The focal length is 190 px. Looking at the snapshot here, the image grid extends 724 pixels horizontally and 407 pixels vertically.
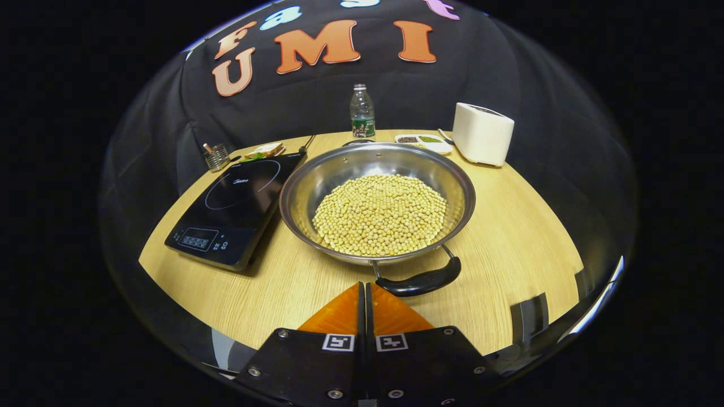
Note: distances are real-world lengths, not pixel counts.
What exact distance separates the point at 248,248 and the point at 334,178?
7.16 inches

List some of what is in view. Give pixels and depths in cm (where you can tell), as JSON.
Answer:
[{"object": "water bottle", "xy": [362, 112]}, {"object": "wide steel pot", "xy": [376, 195], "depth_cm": 27.3}, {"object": "sandwich", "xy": [263, 151], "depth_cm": 45.9}, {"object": "white toaster", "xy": [482, 133], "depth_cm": 31.8}, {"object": "small utensil holder", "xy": [216, 157], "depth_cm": 47.3}, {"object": "black induction cooktop", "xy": [232, 200], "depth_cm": 25.6}]

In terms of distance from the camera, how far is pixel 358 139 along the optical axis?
41.6 cm

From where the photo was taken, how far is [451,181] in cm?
23.3

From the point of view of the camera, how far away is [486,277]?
16.3cm

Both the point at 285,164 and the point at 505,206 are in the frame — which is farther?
the point at 285,164

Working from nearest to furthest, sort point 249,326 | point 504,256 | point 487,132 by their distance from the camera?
point 249,326 < point 504,256 < point 487,132

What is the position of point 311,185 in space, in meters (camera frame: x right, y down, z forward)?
(-0.076, -0.038, 0.263)

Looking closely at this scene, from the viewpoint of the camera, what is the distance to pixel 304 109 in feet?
2.044

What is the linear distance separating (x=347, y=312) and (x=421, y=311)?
95 millimetres

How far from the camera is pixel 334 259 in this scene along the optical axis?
209 millimetres

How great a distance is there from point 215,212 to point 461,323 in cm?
38.7

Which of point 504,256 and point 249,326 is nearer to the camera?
point 249,326

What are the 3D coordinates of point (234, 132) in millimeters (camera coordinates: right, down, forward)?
(-636, -423, 656)

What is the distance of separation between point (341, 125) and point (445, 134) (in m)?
0.423

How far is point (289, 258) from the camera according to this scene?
0.692 feet

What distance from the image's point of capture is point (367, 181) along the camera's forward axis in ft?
0.985

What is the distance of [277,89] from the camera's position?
21.12 inches
